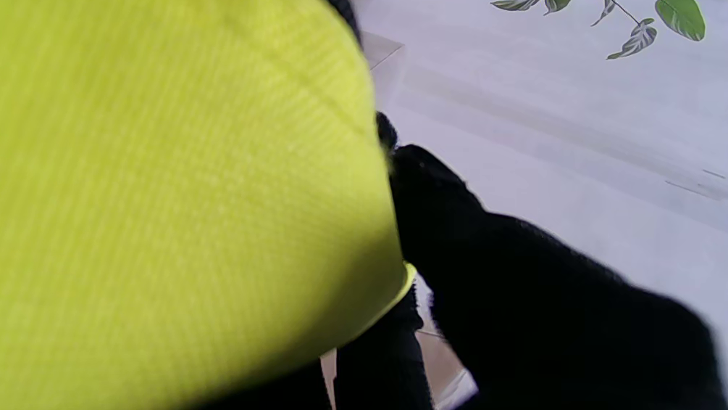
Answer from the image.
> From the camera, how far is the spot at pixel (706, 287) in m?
~0.485 meters.
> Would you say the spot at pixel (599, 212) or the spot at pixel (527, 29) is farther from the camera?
The spot at pixel (527, 29).
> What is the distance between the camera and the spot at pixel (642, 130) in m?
~0.581 meters.
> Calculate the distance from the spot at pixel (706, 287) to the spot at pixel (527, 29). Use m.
~0.436 meters.
